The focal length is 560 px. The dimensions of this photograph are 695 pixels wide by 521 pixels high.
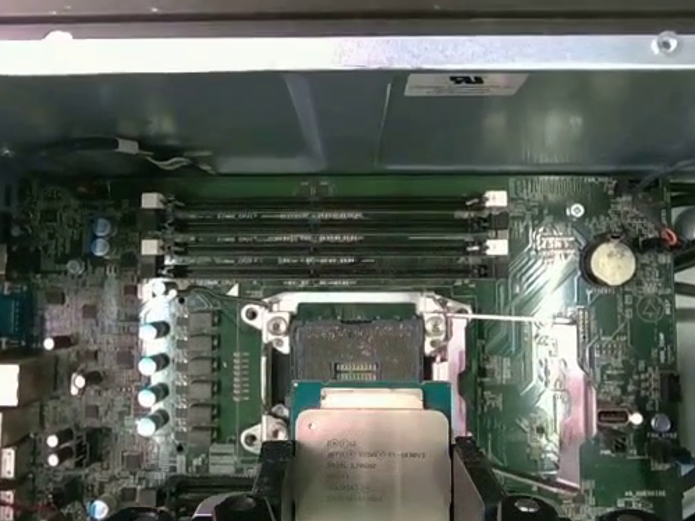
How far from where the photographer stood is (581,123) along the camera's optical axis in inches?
6.85

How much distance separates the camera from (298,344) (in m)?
0.245

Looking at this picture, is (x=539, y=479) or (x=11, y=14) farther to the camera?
(x=539, y=479)

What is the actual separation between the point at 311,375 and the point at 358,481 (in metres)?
0.095

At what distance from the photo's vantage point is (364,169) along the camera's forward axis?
243mm

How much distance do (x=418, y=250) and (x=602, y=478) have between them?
130 mm

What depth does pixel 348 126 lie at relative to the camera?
176 millimetres

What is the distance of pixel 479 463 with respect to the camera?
14.0cm

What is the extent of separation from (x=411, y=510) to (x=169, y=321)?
145mm

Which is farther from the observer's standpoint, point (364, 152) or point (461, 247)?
point (461, 247)

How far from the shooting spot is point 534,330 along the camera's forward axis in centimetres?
24.9

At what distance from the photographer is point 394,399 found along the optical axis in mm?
156

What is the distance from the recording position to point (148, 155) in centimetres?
22.0

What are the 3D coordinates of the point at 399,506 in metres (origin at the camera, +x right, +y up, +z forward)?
(0.014, -0.067, 0.152)

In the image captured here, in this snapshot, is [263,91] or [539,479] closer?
[263,91]

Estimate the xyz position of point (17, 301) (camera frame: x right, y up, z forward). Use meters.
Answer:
(-0.149, -0.019, 0.247)

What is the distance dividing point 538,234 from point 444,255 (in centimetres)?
4.4

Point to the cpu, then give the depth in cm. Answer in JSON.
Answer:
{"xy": [371, 470], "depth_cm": 15.3}
